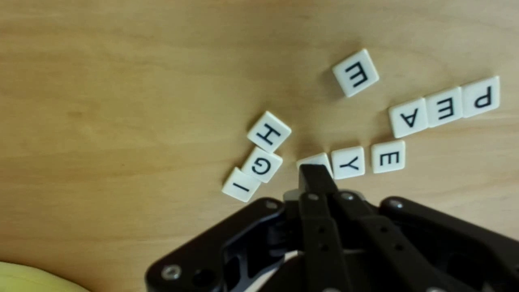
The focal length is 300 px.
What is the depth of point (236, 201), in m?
0.193
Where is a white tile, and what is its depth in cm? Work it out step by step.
Pixel: (355, 73)
Endpoints: (339, 82), (373, 64)
Apparent size = sqrt((373 - 339)**2 + (82 - 64)**2) = 38 px
Physical size ~ 1.9 cm
Distance = focal length * physical size / apparent size = 300 * 1.9 / 38 = 15.0 cm
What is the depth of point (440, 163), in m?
0.183
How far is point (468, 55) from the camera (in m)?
0.154
